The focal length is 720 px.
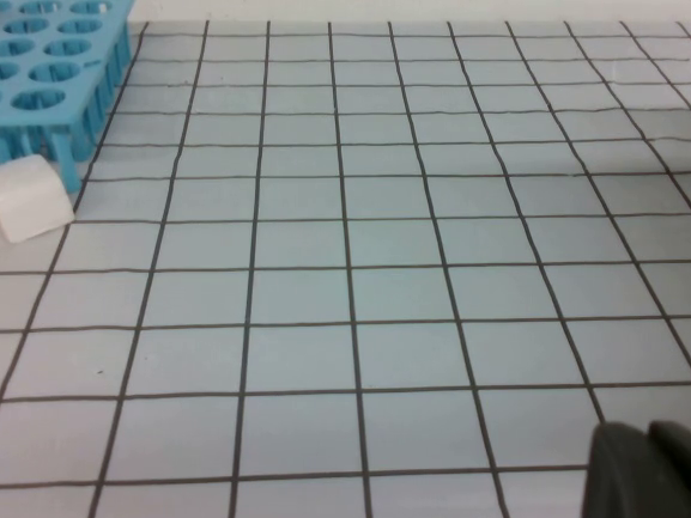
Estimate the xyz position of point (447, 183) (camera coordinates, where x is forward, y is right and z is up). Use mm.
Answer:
(428, 60, 45)

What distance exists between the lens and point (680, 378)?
0.32 meters

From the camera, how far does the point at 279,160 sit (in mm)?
440

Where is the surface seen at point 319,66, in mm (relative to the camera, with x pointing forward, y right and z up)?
(539, -19, 143)

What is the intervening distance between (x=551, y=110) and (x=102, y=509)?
38.2cm

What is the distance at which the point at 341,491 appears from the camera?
27.1cm

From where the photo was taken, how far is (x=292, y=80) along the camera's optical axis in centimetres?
51.9

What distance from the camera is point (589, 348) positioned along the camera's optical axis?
331 millimetres

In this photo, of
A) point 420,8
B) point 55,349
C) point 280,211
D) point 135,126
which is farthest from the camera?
point 420,8

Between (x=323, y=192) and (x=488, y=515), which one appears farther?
(x=323, y=192)

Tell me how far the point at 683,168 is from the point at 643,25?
221 mm

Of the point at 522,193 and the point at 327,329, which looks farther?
the point at 522,193

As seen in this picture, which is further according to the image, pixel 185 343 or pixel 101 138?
pixel 101 138

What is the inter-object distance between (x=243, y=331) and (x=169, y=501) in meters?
0.09

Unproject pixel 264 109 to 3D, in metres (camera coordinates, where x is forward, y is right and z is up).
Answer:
(0.487, -0.054, 0.100)

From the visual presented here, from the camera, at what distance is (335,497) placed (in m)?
0.27

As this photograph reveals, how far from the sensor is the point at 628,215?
411 millimetres

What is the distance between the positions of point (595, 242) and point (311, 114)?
0.664 ft

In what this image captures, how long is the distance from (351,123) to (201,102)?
0.10m

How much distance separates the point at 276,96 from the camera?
50.1 centimetres

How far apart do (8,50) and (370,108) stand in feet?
0.74

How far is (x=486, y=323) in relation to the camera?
1.118ft

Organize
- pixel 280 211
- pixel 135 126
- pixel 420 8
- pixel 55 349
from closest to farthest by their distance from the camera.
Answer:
pixel 55 349, pixel 280 211, pixel 135 126, pixel 420 8
